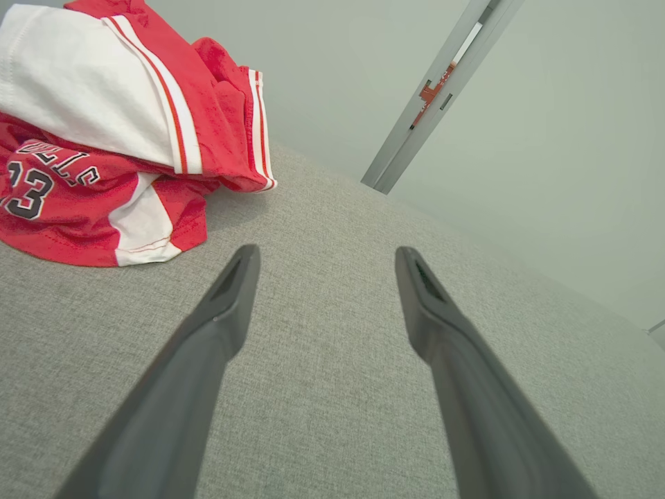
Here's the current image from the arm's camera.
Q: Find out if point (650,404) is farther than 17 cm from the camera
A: yes
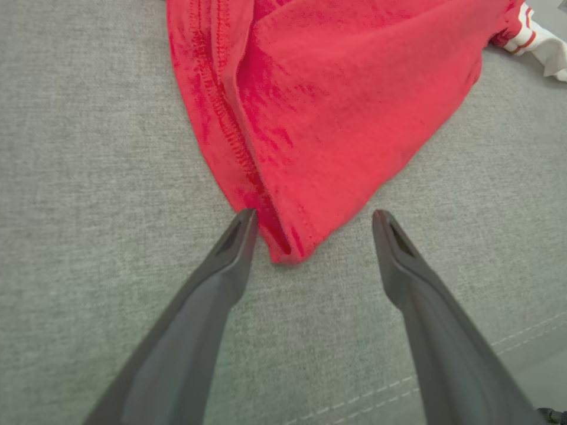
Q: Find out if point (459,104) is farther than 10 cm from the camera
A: yes
